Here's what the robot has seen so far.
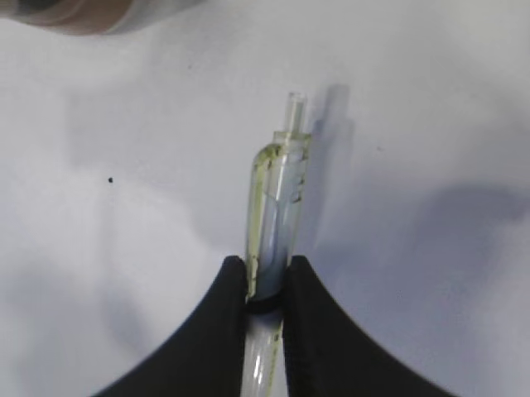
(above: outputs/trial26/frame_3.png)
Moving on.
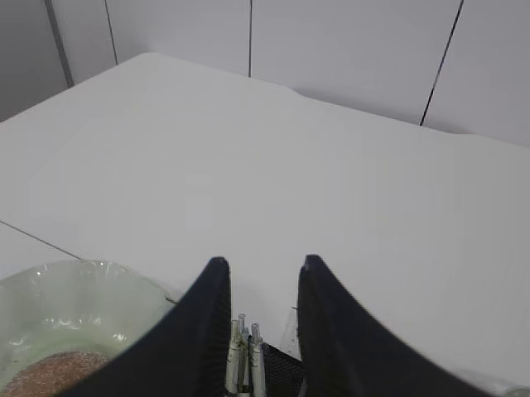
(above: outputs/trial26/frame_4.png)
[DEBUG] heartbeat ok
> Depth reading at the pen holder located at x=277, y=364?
The pen holder located at x=277, y=364 has a depth from the camera of 32 centimetres.
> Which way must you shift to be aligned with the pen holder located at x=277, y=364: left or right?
For alignment with the pen holder located at x=277, y=364, the direction of travel is right.
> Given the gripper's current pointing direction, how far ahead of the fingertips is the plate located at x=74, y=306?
The axial distance from the jaws to the plate located at x=74, y=306 is 25 centimetres.
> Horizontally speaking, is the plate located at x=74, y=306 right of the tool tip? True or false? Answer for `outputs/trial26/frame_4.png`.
false
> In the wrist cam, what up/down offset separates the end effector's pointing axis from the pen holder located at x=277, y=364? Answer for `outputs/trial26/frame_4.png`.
Measured in the wrist cam image, the pen holder located at x=277, y=364's vertical distance from the end effector's aim line is 19 centimetres down.
